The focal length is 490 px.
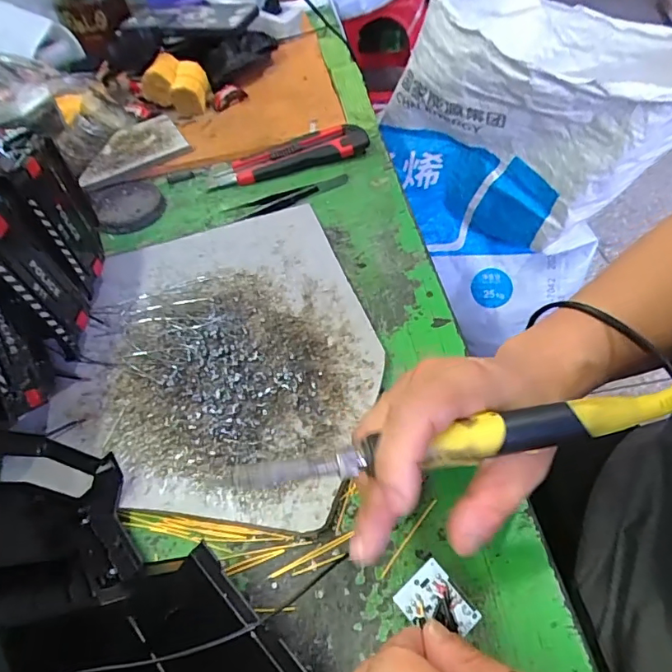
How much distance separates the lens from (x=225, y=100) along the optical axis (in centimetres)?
58.6

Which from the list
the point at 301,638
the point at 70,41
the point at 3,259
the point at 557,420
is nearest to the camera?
the point at 557,420

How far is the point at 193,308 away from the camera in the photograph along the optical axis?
38.3 cm

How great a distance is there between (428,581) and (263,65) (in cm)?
63.4

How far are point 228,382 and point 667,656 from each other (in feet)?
0.945

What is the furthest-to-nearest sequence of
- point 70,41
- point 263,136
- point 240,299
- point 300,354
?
point 70,41
point 263,136
point 240,299
point 300,354

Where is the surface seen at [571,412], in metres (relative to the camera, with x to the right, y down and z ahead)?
(0.101, 0.033, 0.210)

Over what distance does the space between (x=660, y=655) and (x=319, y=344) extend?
25.8 cm

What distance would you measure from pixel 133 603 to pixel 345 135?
1.433 ft

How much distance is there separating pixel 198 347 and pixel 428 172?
662 mm

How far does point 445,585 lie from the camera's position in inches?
8.54

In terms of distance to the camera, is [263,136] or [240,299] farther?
[263,136]

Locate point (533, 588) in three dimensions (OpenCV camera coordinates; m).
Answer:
(0.101, 0.130, 0.252)

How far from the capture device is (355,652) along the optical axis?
0.242m

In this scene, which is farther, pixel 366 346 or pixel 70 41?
pixel 70 41

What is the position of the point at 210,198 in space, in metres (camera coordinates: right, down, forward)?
(-0.125, -0.137, 0.488)

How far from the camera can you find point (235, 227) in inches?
17.44

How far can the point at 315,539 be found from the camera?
276 mm

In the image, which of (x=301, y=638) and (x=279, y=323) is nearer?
(x=301, y=638)

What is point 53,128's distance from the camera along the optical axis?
580mm

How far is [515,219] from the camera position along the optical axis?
2.696 ft

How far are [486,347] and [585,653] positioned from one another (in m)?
0.791

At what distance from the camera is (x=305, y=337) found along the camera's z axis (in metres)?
0.353
